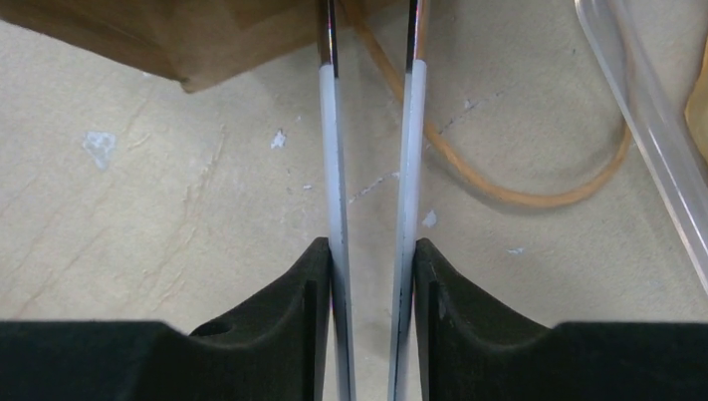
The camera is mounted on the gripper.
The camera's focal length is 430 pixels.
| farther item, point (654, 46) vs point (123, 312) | Point (123, 312). |
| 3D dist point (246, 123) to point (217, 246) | 2in. |
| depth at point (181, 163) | 8in. |
